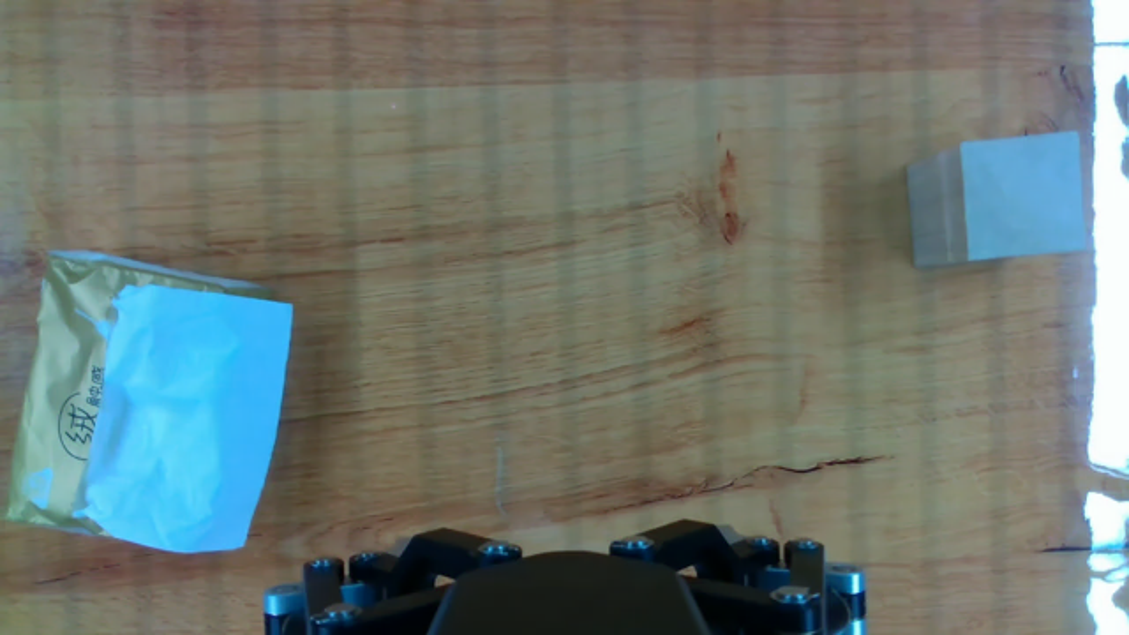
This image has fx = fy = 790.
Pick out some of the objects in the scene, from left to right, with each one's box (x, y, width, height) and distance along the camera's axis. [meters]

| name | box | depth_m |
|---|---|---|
| tissue pack | [7, 252, 261, 282] | 0.383 |
| white box | [907, 132, 181, 134] | 0.390 |

